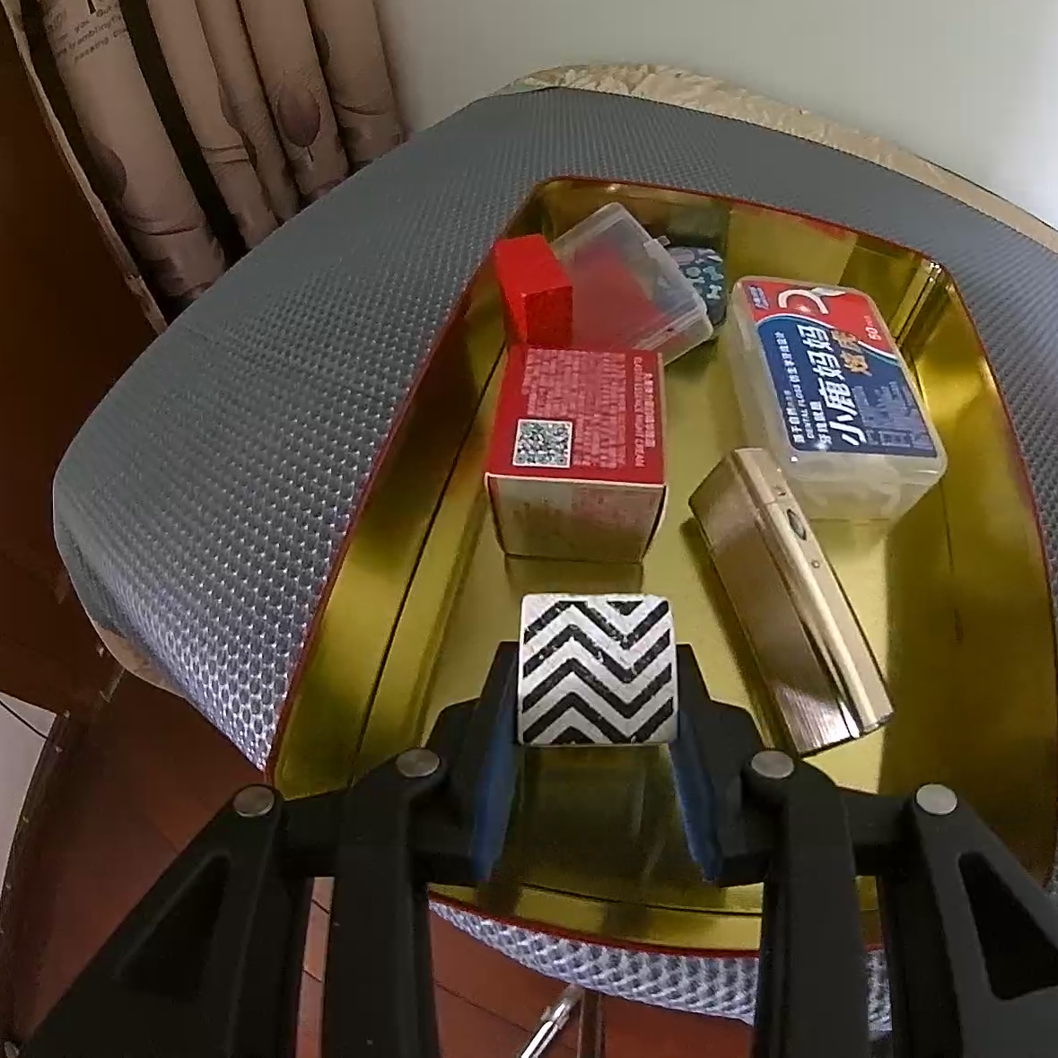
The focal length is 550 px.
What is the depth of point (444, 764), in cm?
7.6
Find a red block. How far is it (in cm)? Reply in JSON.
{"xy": [536, 305], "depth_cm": 13.6}
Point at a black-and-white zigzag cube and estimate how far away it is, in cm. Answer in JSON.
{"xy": [598, 668], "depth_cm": 9.6}
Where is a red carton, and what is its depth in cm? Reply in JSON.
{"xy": [581, 440], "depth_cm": 12.7}
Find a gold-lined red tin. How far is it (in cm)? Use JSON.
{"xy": [1007, 592], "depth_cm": 12.5}
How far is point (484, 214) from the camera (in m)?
0.27
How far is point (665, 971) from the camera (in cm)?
11.0
